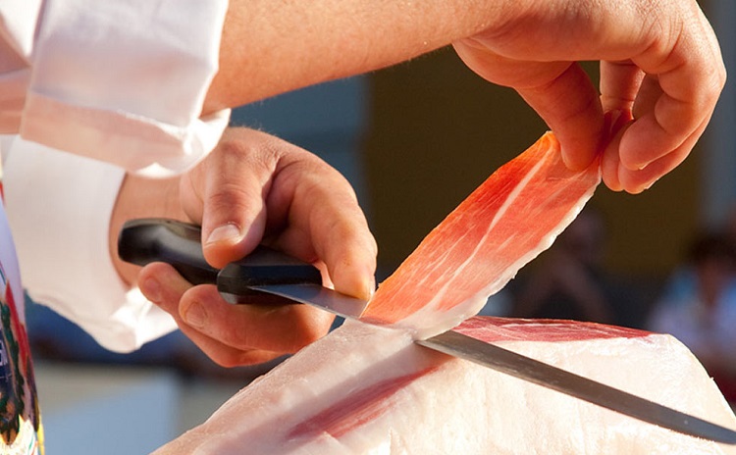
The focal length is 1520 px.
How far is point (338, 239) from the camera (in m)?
0.747
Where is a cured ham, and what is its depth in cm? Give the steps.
Position in the image: (485, 242)
Edge pixels: (375, 323), (597, 162)
Size in pixels = √((597 − 375)² + (323 − 162)²) = 274 px
True size ≈ 12.4 cm
Depth = focal length × true size / size in pixels = 1520 × 12.4 / 274 = 68.8 cm
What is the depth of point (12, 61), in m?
0.513
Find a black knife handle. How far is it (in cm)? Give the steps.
Position in the image: (194, 265)
Edge pixels: (118, 237), (320, 282)
Size in pixels = √((320 − 118)² + (282 − 237)²) = 207 px
True size ≈ 10.5 cm
Depth = focal length × true size / size in pixels = 1520 × 10.5 / 207 = 77.1 cm
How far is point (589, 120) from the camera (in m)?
0.710
